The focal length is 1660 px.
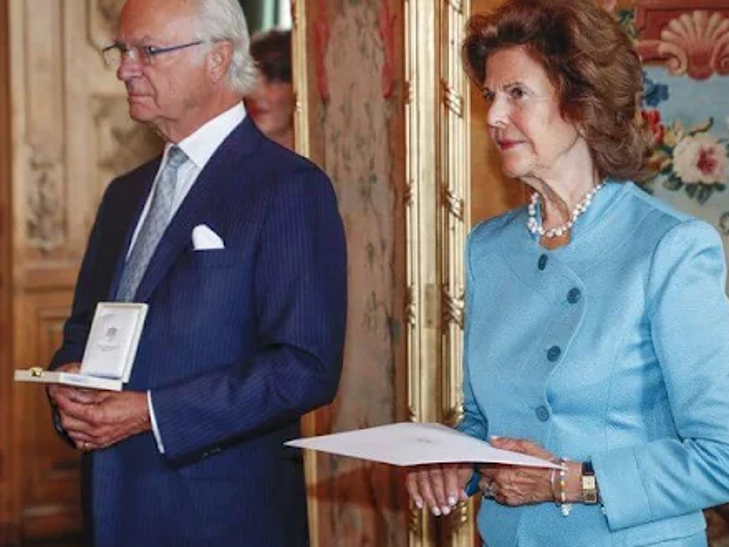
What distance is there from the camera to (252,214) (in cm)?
279

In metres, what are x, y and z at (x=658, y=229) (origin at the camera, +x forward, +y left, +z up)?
(2.23, -0.40, 0.06)

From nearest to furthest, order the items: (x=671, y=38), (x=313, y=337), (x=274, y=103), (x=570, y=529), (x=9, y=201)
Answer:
(x=570, y=529) → (x=313, y=337) → (x=671, y=38) → (x=274, y=103) → (x=9, y=201)

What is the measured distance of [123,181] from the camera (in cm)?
314

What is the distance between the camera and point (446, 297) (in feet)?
12.0

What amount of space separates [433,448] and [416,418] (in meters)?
1.50

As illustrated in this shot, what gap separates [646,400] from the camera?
2.24 meters

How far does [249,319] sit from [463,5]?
1088 mm

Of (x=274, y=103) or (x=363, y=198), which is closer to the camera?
(x=363, y=198)

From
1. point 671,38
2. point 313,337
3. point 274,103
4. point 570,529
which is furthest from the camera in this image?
point 274,103

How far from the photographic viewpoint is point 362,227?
390cm

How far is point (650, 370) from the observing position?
87.8 inches

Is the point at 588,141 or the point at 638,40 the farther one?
the point at 638,40

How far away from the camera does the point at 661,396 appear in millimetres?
2246

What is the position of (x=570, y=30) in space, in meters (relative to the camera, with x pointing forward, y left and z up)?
(2.29, -0.29, 0.34)

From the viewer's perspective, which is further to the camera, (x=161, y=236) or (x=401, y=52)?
(x=401, y=52)

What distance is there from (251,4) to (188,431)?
427 cm

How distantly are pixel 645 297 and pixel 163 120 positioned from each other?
1.06 metres

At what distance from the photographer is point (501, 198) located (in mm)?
3571

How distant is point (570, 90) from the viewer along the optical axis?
230 cm

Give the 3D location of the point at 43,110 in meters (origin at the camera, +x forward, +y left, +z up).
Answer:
(6.51, 1.25, 0.64)

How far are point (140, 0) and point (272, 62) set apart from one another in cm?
217

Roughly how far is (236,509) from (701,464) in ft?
3.01
